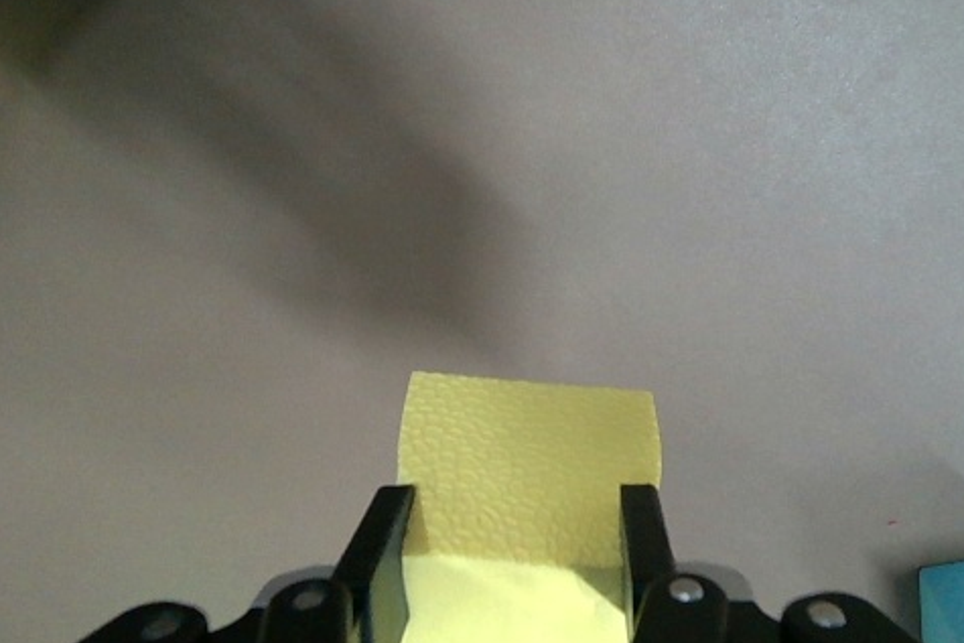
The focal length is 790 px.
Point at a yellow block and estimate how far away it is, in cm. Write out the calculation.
Location: (516, 467)
Edge pixels: (400, 462), (655, 483)
Size in pixels = √((655 - 400)² + (483 - 462)²) = 256 px
Real size ≈ 5.3 cm
Depth = focal length · real size / size in pixels = 790 · 5.3 / 256 = 16.4 cm
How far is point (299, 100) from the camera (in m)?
0.27
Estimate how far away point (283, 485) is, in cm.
33.1
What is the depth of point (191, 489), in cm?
33.2
